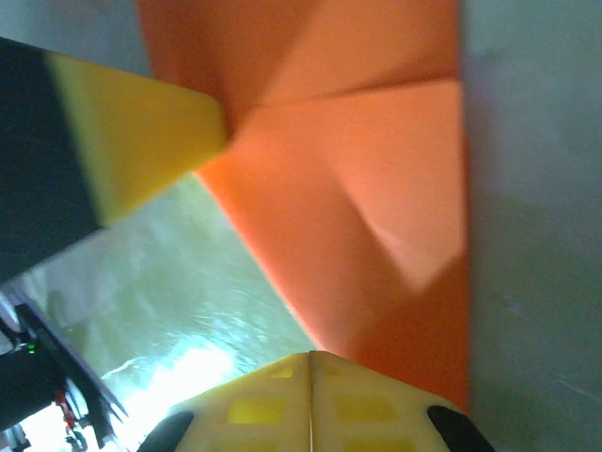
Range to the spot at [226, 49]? It's about 0.095 meters away.
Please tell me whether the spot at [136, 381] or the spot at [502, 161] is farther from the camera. My answer is the spot at [136, 381].
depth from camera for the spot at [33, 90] Looks like 0.069 meters.
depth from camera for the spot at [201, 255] Approximately 0.131 meters.
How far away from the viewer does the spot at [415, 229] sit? About 0.074 meters from the camera.
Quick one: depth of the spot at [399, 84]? It's 0.068 meters away.
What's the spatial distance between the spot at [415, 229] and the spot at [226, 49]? The distance is about 0.067 meters.
